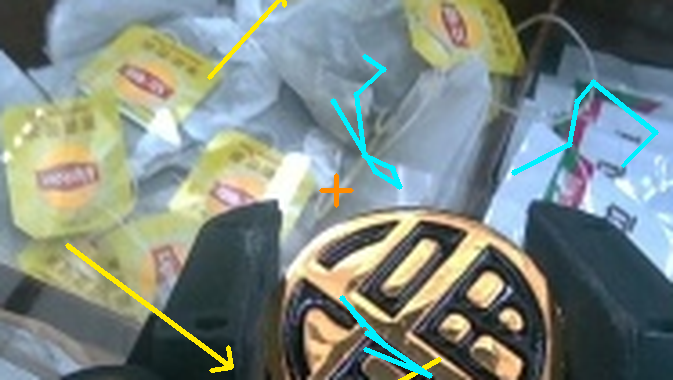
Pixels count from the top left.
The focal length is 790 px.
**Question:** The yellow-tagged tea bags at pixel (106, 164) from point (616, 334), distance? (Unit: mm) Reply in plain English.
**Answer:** Straight-line distance, the yellow-tagged tea bags at pixel (106, 164) to point (616, 334): 136 millimetres.

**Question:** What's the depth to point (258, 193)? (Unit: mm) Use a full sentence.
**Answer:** The distance from the camera to point (258, 193) is 189 millimetres.

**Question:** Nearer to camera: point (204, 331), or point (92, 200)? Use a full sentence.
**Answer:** Between point (204, 331) and point (92, 200), the one that comes first in depth is point (204, 331).

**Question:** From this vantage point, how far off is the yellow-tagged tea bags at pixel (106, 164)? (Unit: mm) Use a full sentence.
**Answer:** The picture puts the yellow-tagged tea bags at pixel (106, 164) at a depth of 183 millimetres.

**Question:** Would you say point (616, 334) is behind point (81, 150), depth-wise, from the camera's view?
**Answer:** No.

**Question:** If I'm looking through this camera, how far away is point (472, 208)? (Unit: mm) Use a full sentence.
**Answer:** Point (472, 208) lies at roughly 163 millimetres from the camera.

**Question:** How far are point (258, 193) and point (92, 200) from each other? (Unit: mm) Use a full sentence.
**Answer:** In the real scene, point (258, 193) and point (92, 200) are separated by 39 millimetres, point to point.

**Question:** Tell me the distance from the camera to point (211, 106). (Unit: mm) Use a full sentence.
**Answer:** The z-distance from the camera to point (211, 106) is 202 millimetres.

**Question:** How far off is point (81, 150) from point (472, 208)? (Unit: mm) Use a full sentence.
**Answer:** The straight-line distance between point (472, 208) and point (81, 150) is 91 millimetres.

